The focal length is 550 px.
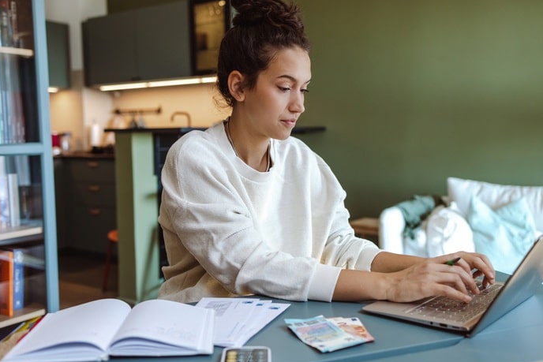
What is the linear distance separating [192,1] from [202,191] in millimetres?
3608

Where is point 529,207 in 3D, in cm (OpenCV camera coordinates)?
(139, 14, 297)

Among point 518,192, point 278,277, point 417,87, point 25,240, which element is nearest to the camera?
point 278,277

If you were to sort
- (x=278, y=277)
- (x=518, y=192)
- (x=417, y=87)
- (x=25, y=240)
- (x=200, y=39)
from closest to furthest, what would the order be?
(x=278, y=277), (x=25, y=240), (x=518, y=192), (x=417, y=87), (x=200, y=39)

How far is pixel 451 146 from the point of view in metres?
3.54

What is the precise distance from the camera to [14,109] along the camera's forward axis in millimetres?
1785

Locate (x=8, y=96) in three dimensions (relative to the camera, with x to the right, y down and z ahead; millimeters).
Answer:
(-873, -280, 1800)

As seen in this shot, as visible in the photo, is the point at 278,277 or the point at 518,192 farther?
the point at 518,192

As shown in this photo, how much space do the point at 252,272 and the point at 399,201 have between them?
9.29 ft

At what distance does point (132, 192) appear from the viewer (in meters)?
3.31

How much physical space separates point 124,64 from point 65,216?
5.06 feet

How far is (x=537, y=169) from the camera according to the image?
3242mm

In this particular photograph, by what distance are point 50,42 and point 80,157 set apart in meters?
1.17

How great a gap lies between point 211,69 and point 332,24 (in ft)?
3.44

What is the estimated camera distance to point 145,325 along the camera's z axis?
0.81 m

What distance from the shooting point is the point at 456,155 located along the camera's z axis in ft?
11.5

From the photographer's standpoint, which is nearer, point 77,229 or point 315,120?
point 315,120

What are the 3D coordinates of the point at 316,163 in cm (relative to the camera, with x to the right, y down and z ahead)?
(12, -5, 148)

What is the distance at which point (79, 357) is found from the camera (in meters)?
0.77

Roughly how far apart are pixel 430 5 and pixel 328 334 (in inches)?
124

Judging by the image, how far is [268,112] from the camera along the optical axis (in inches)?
50.6

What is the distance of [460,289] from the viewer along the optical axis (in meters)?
1.03
